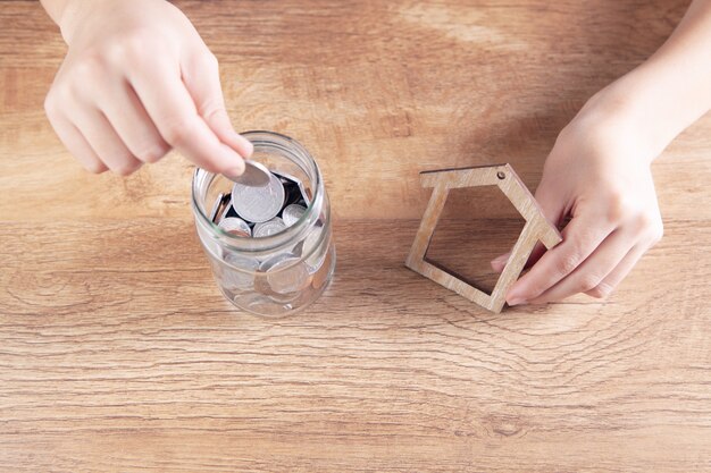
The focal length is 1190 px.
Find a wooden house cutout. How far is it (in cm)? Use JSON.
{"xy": [520, 246], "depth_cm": 63.7}
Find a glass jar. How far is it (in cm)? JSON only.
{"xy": [274, 254], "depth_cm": 62.4}
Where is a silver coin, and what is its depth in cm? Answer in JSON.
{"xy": [258, 200], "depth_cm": 63.9}
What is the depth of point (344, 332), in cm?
65.8
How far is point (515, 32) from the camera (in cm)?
74.7
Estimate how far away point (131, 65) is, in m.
0.57
